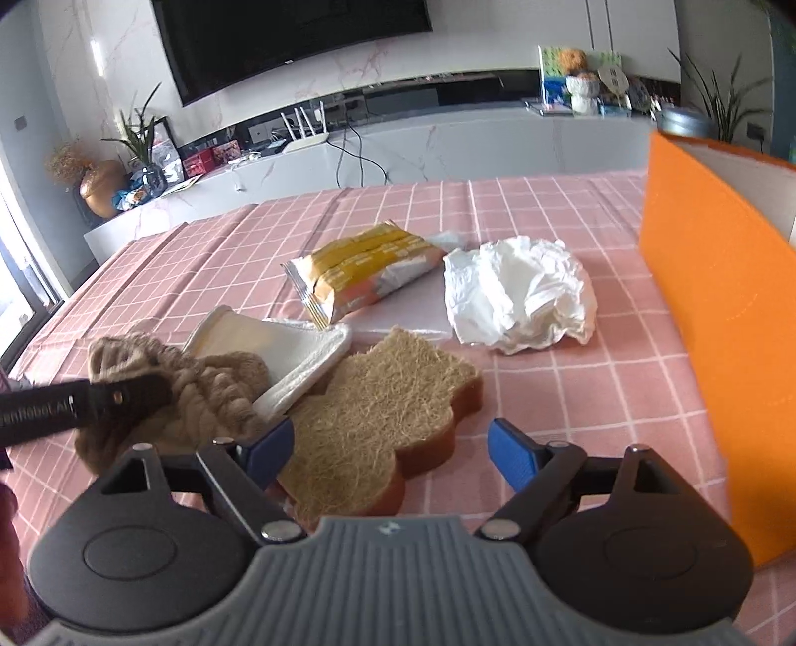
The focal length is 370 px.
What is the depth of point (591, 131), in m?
1.15
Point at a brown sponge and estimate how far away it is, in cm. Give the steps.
Position in the image: (391, 409)
Endpoints: (327, 388), (418, 474)
Size in pixels = sqrt((418 - 327)^2 + (474 - 388)^2) = 125 px
True size: about 6.8 cm
Depth = focal length * true size / size in pixels = 370 * 6.8 / 125 = 20.1 cm
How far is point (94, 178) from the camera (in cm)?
150.7
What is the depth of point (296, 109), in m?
1.43
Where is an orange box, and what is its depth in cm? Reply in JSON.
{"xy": [706, 256], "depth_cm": 16.5}
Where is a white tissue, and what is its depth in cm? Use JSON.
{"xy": [515, 294], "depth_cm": 23.2}
